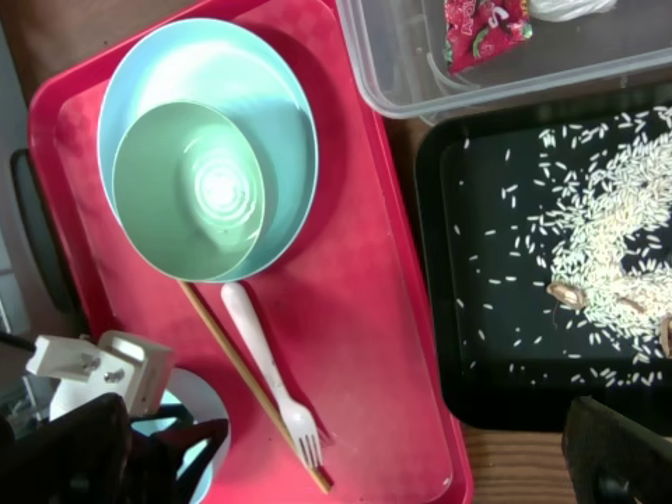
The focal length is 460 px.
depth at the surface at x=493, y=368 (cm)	30
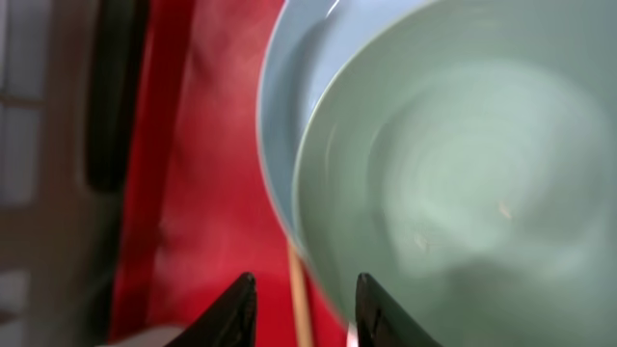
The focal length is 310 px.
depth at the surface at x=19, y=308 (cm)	17
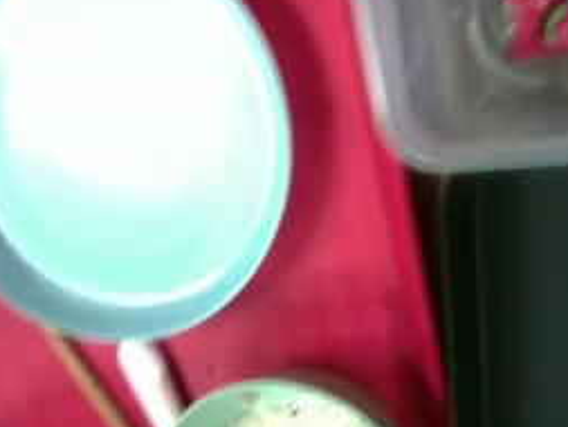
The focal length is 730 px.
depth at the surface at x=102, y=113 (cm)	35
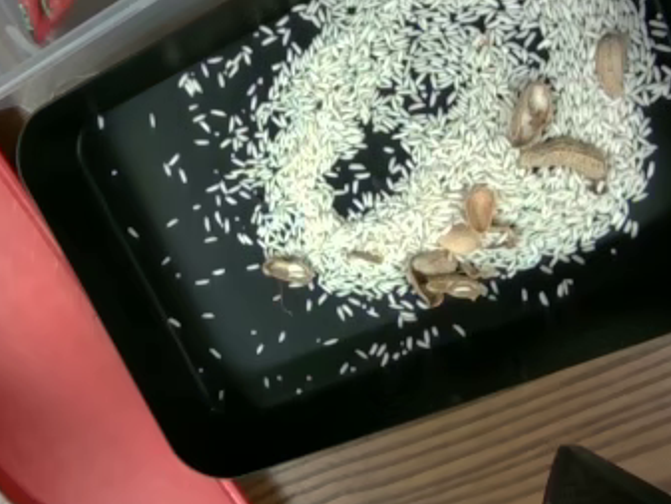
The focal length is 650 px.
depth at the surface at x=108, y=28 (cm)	18
